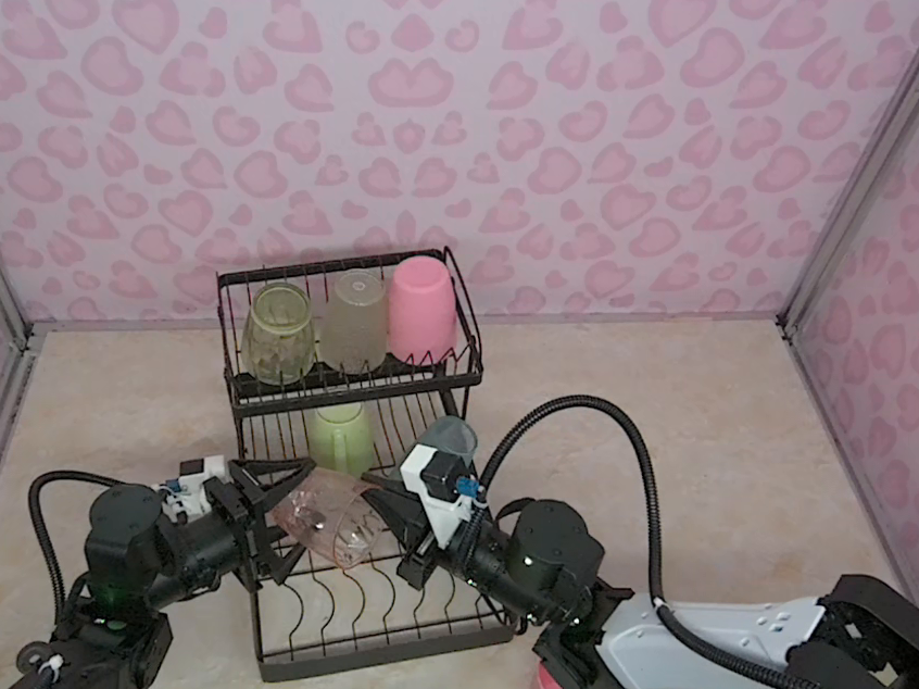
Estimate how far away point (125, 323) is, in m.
1.262
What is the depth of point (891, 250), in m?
1.058
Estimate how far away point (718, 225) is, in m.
1.137
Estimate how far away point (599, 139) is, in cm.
103.7
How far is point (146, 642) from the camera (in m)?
0.646
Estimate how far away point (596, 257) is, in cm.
118.0
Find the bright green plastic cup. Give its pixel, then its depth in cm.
(280, 345), 84.7 cm
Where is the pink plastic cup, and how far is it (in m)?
(422, 314), 0.878 m
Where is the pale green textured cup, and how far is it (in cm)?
(352, 321), 87.2 cm
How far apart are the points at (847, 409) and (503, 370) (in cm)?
48.7
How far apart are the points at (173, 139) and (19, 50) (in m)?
0.197
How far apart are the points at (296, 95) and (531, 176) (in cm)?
32.7
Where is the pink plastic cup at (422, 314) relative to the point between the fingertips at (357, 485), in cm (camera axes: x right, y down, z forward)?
6.8, -17.2, 10.4
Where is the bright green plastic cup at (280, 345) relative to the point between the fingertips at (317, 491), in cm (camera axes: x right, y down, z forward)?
-4.2, -14.6, 5.4
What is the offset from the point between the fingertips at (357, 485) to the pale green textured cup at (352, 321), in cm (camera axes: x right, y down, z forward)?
-0.7, -16.5, 9.8
